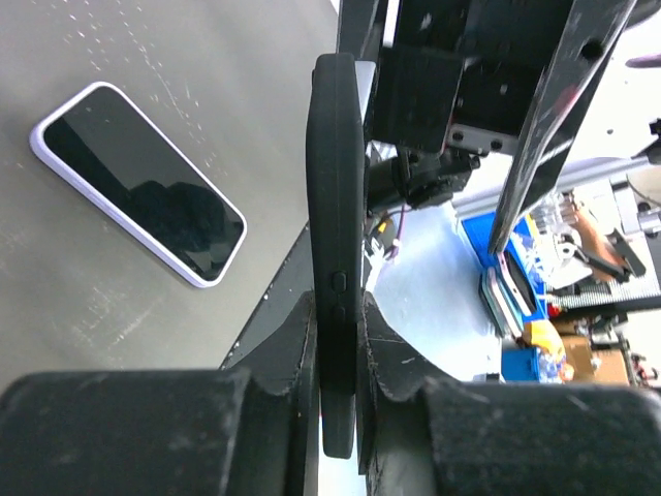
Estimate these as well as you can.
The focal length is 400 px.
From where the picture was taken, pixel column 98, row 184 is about 252 millimeters away.
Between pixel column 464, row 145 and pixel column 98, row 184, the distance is 221 millimeters.
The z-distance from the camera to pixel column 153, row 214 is 278 millimeters.
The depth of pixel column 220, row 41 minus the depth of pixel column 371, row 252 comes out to -131 millimeters.
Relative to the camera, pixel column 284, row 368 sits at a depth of 79 millimeters.
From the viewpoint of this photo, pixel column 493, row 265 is 909 millimeters away.
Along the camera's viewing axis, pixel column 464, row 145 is 213 millimeters out.
